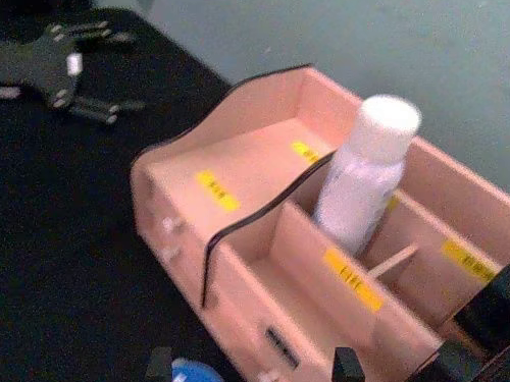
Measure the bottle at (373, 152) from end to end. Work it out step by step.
True span ≈ 9.8 cm
Endpoints: (331, 237), (401, 98)
Span in pixels = √((401 - 331)² + (237 - 98)²) = 156 px
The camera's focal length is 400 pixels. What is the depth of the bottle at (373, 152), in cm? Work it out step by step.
Depth = focal length · true span / span in pixels = 400 · 9.8 / 156 = 25.1 cm
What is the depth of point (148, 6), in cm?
73.7
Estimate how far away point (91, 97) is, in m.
0.55
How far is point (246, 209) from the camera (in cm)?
31.5
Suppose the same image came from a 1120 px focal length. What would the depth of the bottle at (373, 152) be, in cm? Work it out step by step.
Depth = focal length · true span / span in pixels = 1120 · 9.8 / 156 = 70.4 cm
